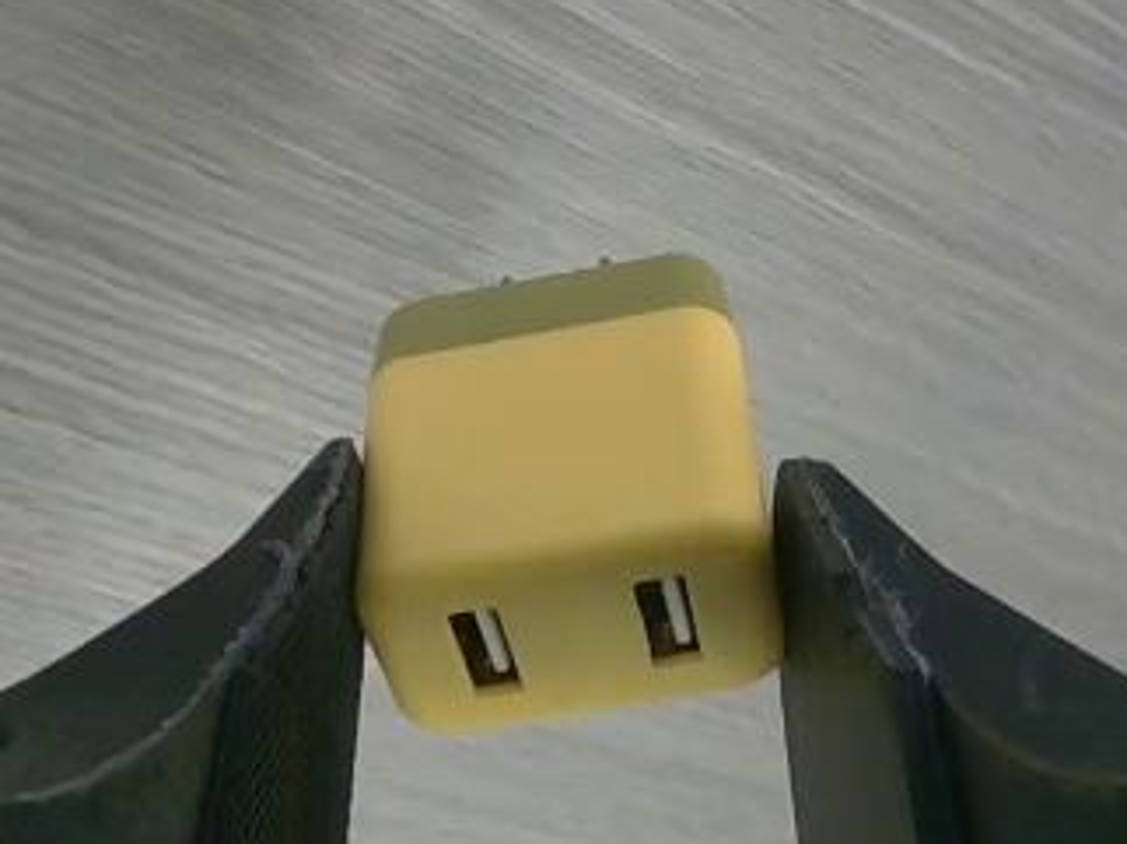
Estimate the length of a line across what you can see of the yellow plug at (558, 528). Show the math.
Real size ~ 4.6 cm
Opposite edges: (518, 285), (589, 714)
Apparent size = sqrt((589 - 518)**2 + (714 - 285)**2) = 435 px
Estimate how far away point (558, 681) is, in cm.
13.5
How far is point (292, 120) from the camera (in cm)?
23.1
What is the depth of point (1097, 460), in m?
0.308
